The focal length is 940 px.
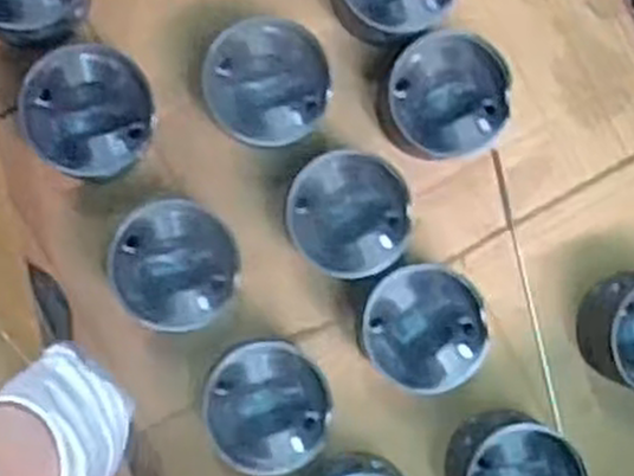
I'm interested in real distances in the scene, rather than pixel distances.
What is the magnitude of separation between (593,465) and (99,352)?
15.36 inches

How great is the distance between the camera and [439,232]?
73.6cm

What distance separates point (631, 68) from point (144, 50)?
0.375 meters

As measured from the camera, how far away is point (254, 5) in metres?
0.703

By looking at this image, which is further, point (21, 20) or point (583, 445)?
point (583, 445)

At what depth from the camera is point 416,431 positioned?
72.5 centimetres

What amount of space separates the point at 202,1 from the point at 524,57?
25.1 cm

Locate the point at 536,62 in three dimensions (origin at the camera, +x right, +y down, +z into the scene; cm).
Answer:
(17.1, -13.7, 72.3)

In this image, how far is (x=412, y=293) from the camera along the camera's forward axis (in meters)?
0.675

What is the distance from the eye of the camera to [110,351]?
2.300ft

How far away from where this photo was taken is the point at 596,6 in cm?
71.4

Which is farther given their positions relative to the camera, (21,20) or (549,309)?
(549,309)

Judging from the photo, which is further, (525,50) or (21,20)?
(525,50)

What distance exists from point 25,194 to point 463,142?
323mm

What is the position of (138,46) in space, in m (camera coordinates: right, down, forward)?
(-0.133, -0.143, 0.699)

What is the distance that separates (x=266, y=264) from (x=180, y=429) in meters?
0.143

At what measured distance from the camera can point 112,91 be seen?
652 millimetres

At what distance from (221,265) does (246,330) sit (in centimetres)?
9.1

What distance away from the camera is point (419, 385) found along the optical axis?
25.98 inches

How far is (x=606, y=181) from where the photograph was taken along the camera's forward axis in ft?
2.397

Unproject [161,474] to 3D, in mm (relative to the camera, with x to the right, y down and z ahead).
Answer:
(-121, 183, 737)
